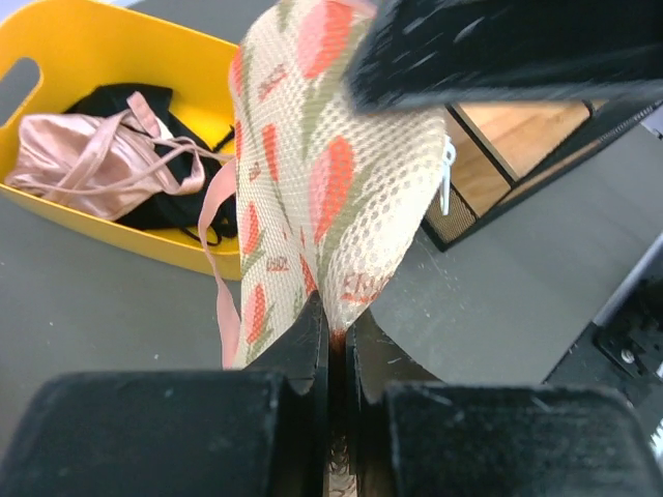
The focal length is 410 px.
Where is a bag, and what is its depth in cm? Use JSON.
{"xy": [97, 166], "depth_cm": 36.0}
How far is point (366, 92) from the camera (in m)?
0.106
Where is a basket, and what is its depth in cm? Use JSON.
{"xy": [84, 44], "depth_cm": 42.3}
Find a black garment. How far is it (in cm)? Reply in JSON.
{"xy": [162, 211], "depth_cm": 39.3}
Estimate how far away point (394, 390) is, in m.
0.034
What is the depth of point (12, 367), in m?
0.370
